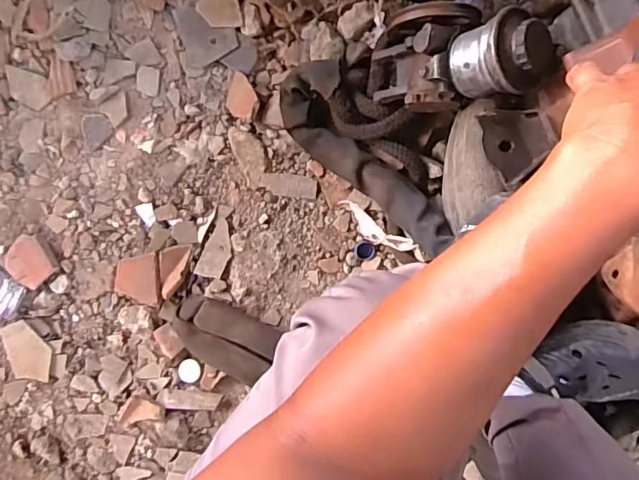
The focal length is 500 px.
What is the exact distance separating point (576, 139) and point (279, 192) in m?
0.64

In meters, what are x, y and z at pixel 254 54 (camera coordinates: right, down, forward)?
(-0.108, -0.308, 0.829)

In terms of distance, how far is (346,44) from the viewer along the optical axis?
31.46 inches

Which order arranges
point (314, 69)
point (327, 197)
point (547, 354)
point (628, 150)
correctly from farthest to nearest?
point (327, 197)
point (314, 69)
point (547, 354)
point (628, 150)

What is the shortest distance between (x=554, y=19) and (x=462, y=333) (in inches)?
23.27

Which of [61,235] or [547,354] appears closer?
[547,354]

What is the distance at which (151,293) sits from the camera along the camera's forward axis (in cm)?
86.5

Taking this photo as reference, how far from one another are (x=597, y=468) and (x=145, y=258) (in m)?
0.71

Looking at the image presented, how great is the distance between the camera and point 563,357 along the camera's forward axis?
2.134 ft

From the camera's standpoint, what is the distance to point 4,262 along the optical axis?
870mm

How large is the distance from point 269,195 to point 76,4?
44.2cm

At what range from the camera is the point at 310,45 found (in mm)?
798

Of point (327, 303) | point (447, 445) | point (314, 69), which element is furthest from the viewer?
point (314, 69)

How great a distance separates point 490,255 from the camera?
236mm

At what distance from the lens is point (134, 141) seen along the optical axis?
851mm

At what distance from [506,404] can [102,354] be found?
66.4cm

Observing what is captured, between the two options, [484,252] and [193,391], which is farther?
[193,391]

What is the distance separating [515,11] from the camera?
581 mm

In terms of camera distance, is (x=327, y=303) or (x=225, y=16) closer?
(x=327, y=303)

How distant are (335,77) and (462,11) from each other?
20.4cm

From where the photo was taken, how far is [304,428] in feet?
0.81

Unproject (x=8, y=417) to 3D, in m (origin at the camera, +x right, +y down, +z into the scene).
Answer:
(-0.561, 0.319, 0.901)

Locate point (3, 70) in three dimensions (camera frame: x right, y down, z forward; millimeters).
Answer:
(-538, -288, 851)
